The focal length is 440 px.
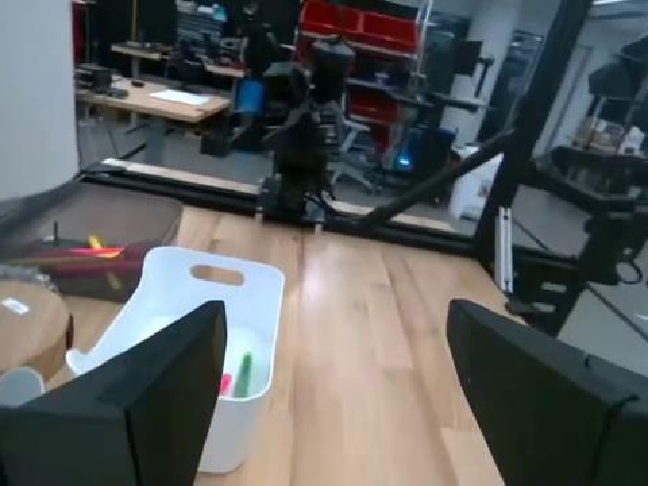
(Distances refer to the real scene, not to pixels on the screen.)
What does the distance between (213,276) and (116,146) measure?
3.152m

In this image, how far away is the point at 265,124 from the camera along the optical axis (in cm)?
62.3

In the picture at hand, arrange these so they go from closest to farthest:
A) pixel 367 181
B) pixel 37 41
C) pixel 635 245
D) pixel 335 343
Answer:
1. pixel 37 41
2. pixel 335 343
3. pixel 635 245
4. pixel 367 181

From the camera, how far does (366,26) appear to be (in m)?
4.693

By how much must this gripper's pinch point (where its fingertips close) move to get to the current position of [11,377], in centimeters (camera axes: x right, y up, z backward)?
(-19.8, -6.3, -14.8)

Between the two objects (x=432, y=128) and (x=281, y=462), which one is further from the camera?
(x=432, y=128)

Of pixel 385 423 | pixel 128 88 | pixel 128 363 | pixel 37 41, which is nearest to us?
pixel 128 363

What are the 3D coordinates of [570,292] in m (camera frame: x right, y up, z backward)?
(0.480, -0.096, -0.873)

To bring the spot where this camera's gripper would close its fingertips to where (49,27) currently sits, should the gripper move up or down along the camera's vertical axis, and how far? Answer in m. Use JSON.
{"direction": "up", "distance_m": 0.160}

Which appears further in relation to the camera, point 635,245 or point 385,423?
point 635,245

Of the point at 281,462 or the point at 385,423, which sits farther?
the point at 385,423

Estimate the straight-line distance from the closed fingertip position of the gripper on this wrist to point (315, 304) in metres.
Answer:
0.460

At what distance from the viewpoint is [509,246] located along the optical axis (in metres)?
0.772

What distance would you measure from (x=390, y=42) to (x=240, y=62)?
163.9 cm

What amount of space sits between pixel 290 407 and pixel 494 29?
5067mm

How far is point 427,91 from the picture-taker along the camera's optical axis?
4.564 meters

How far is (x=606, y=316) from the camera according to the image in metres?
2.907

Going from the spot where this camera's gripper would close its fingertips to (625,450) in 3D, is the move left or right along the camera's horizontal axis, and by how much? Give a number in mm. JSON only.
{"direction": "right", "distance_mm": 35}

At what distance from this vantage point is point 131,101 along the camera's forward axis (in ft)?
6.392

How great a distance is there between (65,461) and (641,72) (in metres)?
5.875

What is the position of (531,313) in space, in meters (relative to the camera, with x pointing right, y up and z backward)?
(0.310, -0.106, -0.667)

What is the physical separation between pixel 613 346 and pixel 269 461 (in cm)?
281.2

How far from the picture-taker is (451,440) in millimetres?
404

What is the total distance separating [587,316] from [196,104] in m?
2.680

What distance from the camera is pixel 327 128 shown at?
609mm

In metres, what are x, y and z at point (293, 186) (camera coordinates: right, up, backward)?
(-0.055, 0.100, -0.778)

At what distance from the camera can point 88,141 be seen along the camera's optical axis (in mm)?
2824
